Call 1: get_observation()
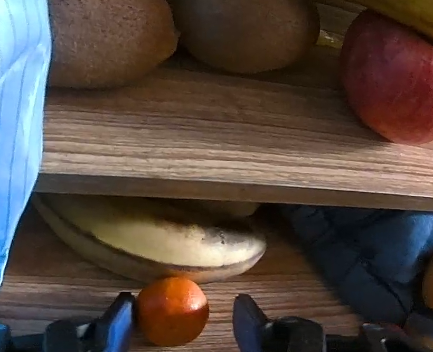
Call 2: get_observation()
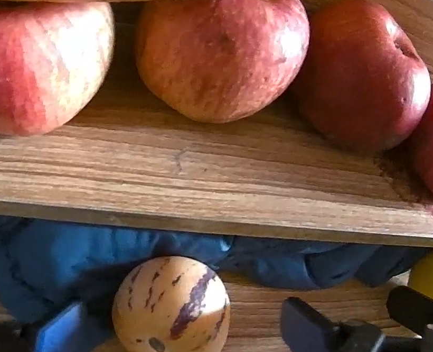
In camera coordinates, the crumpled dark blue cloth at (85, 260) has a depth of 14.4 centimeters.
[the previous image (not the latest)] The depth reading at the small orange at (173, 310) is 14.3 centimeters.
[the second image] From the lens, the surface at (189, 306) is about 13.7 centimeters away.
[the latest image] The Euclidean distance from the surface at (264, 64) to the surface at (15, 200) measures 9.6 centimeters.
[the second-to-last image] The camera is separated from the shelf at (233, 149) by 14.3 centimeters.
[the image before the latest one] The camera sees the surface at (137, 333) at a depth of 15.5 centimeters.
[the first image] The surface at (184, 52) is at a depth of 16.8 centimeters.
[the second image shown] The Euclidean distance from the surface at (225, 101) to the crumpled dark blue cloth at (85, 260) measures 8.1 centimeters.
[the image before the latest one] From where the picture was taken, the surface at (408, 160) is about 16.9 centimeters away.
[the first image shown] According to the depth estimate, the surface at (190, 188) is 13.5 centimeters from the camera.
